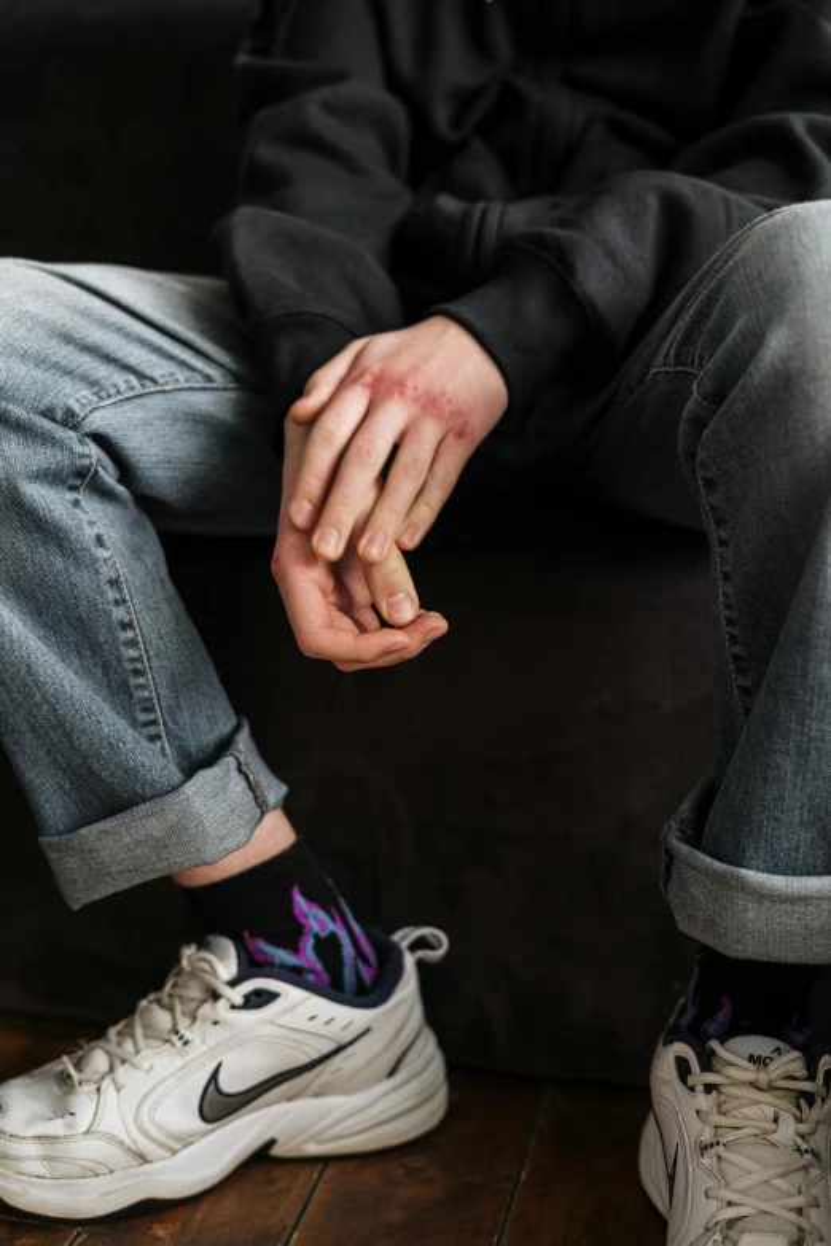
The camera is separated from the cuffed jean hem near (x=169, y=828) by 1.18 m.
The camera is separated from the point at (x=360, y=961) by 1.29 m.
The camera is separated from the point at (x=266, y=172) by 1.40 m.
